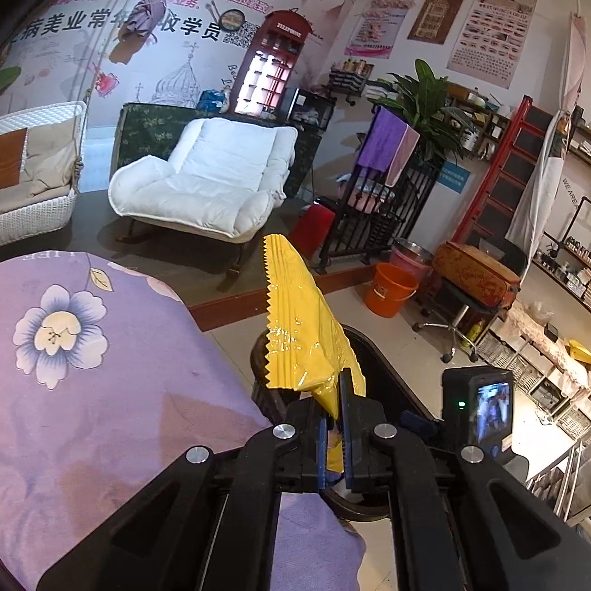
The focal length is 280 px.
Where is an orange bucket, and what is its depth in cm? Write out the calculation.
Position in the image: (392, 284)
Edge pixels: (371, 283), (406, 299)
Size in pixels = √((406 − 371)² + (299 − 283)²) = 38 px
True size ≈ 23.6 cm
Depth = focal length × true size / size in pixels = 280 × 23.6 / 38 = 173.9 cm
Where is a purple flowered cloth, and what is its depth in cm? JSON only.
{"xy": [104, 393], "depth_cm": 18.0}
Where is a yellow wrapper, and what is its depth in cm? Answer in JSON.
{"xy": [309, 348], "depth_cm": 8.7}
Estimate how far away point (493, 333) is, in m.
1.673
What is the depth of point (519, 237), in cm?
151.2
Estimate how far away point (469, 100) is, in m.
1.509
